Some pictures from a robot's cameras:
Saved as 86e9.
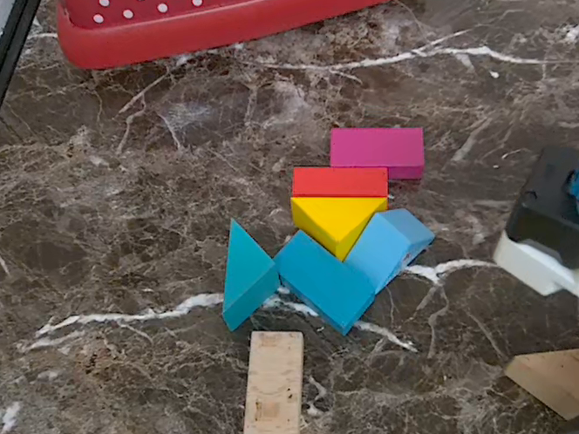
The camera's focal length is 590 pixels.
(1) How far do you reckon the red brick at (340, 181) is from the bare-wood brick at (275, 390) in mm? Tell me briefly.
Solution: My estimate is 131 millimetres.
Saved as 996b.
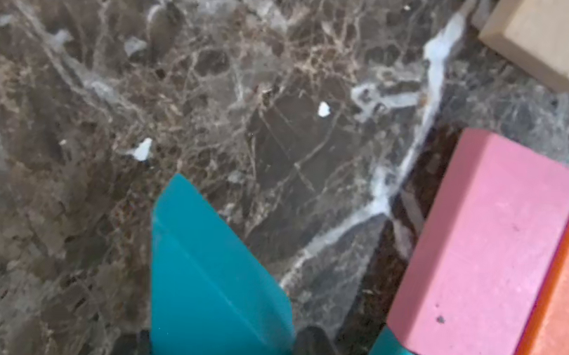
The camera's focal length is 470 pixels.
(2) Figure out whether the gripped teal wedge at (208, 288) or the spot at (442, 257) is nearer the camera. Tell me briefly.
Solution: The gripped teal wedge at (208, 288) is in front.
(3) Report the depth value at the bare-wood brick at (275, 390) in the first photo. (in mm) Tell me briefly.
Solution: It's roughly 313 millimetres from the lens.
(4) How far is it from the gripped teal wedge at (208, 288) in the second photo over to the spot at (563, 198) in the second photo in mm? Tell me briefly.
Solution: Approximately 102 millimetres.
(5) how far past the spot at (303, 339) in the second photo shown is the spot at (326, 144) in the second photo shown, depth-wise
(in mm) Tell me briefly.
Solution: Around 50 millimetres, I think.
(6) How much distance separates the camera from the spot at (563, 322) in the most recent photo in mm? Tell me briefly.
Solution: The spot at (563, 322) in the most recent photo sits about 146 millimetres away.
